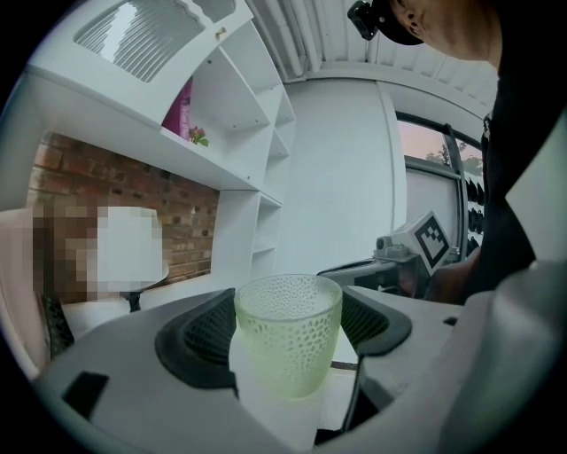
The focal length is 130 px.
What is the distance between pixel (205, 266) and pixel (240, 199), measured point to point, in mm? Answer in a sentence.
My estimate is 432 mm.
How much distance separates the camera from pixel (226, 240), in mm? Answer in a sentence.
The camera is 566 mm from pixel (226, 240).
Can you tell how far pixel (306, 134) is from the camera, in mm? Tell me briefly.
About 927 mm.
